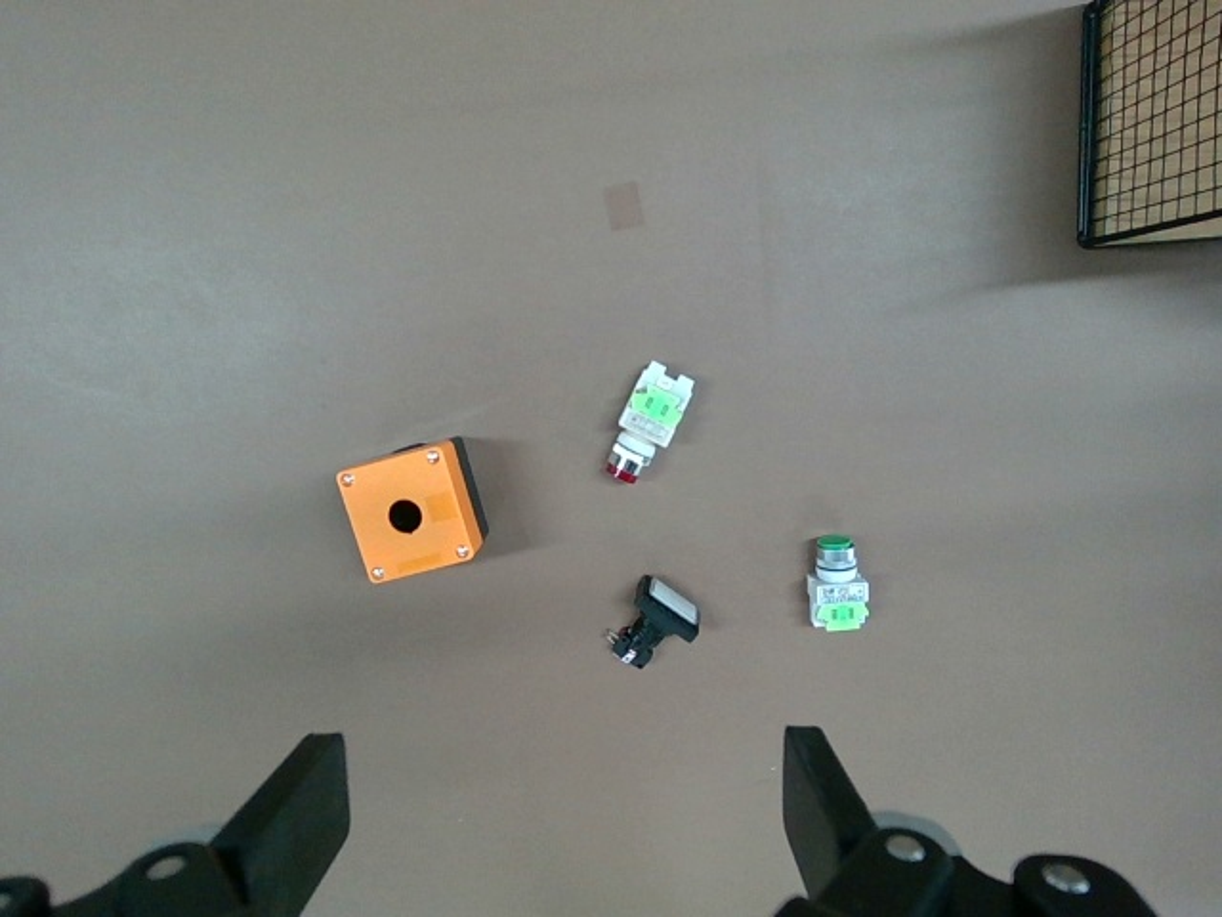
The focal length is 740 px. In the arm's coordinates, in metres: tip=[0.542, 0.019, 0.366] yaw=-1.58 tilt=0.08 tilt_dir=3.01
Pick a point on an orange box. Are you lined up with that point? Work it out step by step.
Orange box: pixel (413, 505)
Spot straight below the gripper: (607, 470)
Gap right in the picture ~ -0.129 m
Gap up in the picture ~ -0.015 m
Picture right, in the arm's axes = (cos(yaw), sin(yaw)) = (cos(-1.58), sin(-1.58)) = (-0.009, -1.000)
Picture up, in the arm's axes = (-sin(yaw), cos(yaw)) = (1.000, -0.009)
Move = gap right * picture right + gap up * picture up = -0.129 * (-0.009, -1.000) + (-0.015) * (1.000, -0.009) = (-0.014, 0.129) m
Goal = tip + move = (0.542, 0.019) + (-0.014, 0.129) = (0.528, 0.148) m
Length of the move = sqrt((-0.014)**2 + 0.129**2) = 0.130 m
Lined up (within 0.02 m)? 0.130 >= 0.02, so no
